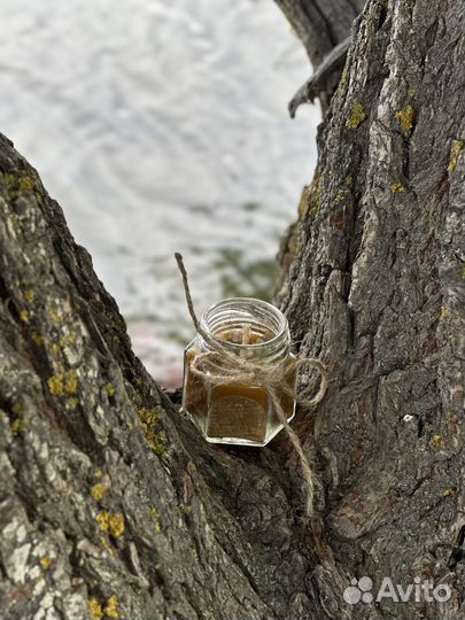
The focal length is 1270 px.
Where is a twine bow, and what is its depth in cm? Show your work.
Location: (257, 374)
Edge pixels: (175, 255), (312, 510)
Size in pixels = √((312 − 175)² + (510 − 255)²) = 289 px
Real size ≈ 13.2 cm
Depth = focal length × real size ÷ size in pixels = 1270 × 13.2 ÷ 289 = 58.0 cm
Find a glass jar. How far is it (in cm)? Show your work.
Location: (233, 397)
Edge pixels: (230, 442), (249, 299)
Size in pixels = √((249 − 230)² + (442 − 299)²) = 144 px
Real size ≈ 6.8 cm
Depth = focal length × real size ÷ size in pixels = 1270 × 6.8 ÷ 144 = 60.0 cm
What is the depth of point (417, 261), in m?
0.56
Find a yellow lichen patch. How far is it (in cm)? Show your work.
Location: (153, 431)
Edge pixels: (145, 408), (162, 457)
Size in pixels = √((162 − 145)² + (457 − 408)²) = 52 px
Real size ≈ 2.2 cm
Depth = focal length × real size ÷ size in pixels = 1270 × 2.2 ÷ 52 = 53.7 cm
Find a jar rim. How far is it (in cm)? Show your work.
Location: (255, 302)
Edge pixels: (202, 315), (287, 327)
Size in pixels = √((287 − 202)² + (327 − 315)²) = 86 px
Real size ≈ 4.0 cm
Depth = focal length × real size ÷ size in pixels = 1270 × 4.0 ÷ 86 = 59.1 cm
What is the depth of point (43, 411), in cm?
49.0
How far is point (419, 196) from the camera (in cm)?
55.4
